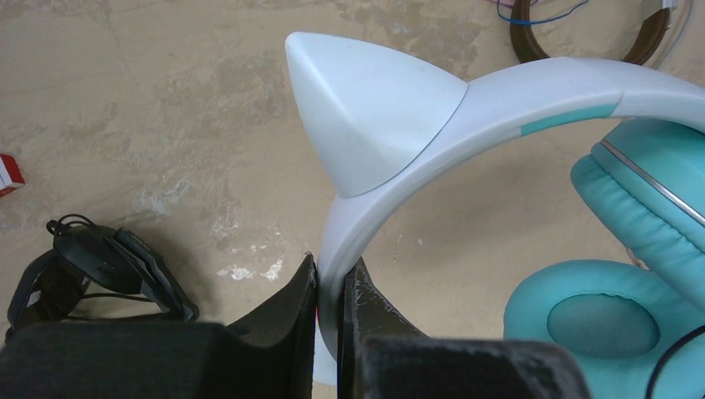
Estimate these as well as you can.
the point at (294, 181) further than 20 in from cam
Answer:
No.
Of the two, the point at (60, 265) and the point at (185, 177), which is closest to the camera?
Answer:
That would be the point at (60, 265).
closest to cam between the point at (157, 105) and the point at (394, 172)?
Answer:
That's the point at (394, 172).
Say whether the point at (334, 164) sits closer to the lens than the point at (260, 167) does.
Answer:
Yes.
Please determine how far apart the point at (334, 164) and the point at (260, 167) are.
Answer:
Roughly 11.8 in in a straight line.
